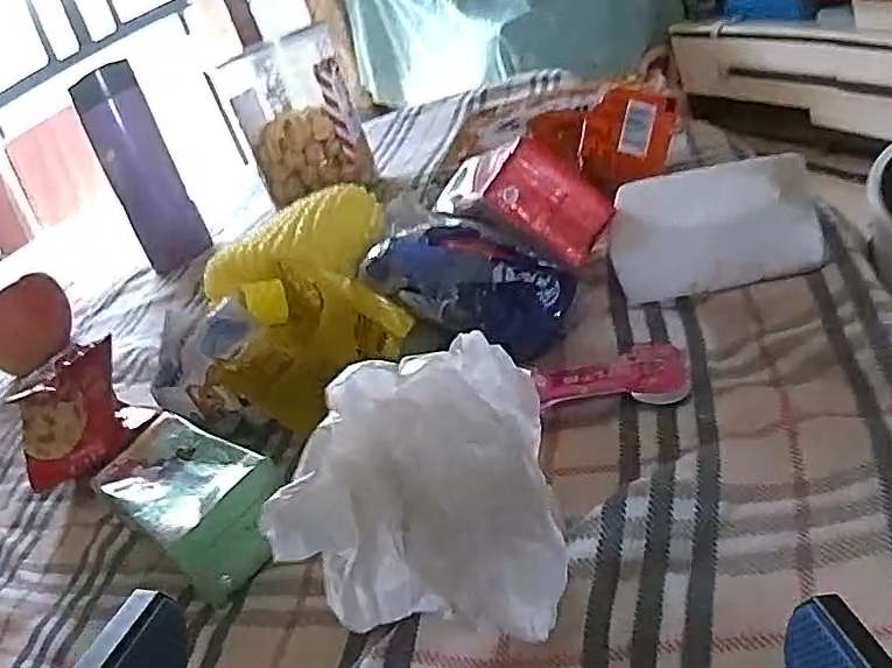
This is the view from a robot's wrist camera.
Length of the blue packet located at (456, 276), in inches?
About 3 inches, I think.
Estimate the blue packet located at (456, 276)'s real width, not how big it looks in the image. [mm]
Somewhere near 39 millimeters.
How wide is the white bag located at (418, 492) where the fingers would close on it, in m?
Something like 0.07 meters.
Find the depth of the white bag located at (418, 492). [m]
It's about 0.17 meters away.
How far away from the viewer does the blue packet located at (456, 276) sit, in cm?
Maybe 27 centimeters.
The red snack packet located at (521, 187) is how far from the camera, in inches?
It's 10 inches away.
